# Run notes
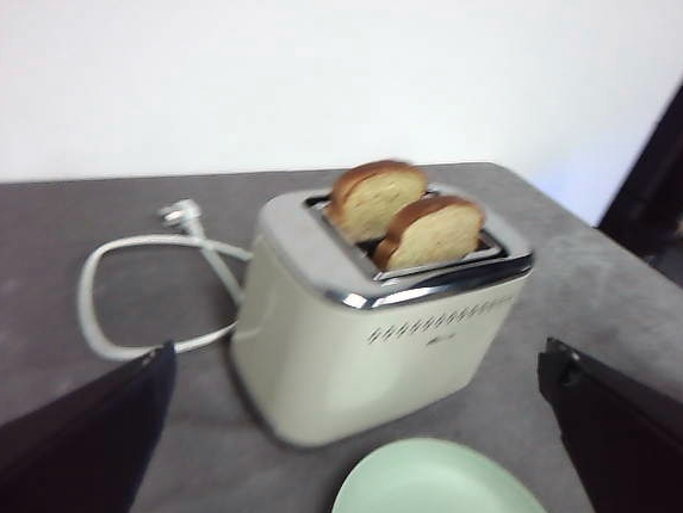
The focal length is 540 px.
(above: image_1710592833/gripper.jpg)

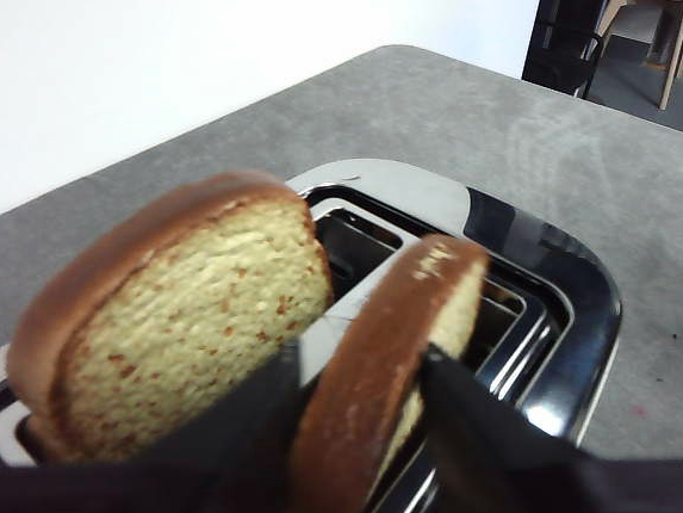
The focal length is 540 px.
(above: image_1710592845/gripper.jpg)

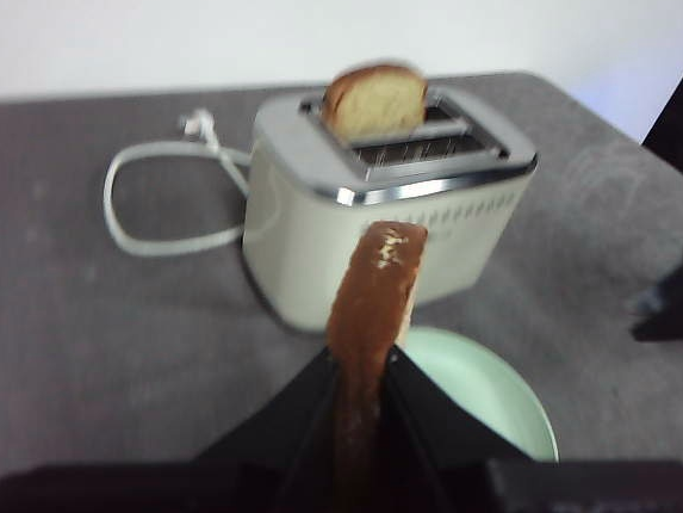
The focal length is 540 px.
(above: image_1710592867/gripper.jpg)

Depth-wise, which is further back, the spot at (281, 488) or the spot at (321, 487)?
the spot at (321, 487)

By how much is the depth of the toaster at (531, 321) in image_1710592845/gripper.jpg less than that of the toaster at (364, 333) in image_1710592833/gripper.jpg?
21.3 centimetres

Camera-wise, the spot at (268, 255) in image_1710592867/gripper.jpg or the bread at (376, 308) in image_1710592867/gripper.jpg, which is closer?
the bread at (376, 308) in image_1710592867/gripper.jpg

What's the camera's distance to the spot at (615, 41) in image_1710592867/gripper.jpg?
approximately 123.3 centimetres

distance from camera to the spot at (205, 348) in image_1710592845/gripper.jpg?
approximately 17.6 centimetres

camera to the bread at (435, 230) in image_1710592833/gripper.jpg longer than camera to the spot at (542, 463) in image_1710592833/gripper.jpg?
no

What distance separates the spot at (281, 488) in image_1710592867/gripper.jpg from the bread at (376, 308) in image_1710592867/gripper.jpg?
approximately 4.8 centimetres

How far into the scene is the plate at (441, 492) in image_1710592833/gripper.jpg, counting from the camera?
approximately 47.1 centimetres

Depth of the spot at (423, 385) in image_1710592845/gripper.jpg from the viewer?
approximately 11.9 centimetres

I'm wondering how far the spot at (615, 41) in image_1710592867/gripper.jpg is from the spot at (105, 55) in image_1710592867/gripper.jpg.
approximately 109.8 centimetres

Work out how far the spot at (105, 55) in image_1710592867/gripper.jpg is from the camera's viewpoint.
approximately 73.3 centimetres

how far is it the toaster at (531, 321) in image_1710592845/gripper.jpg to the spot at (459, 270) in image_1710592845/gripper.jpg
approximately 5.7 centimetres

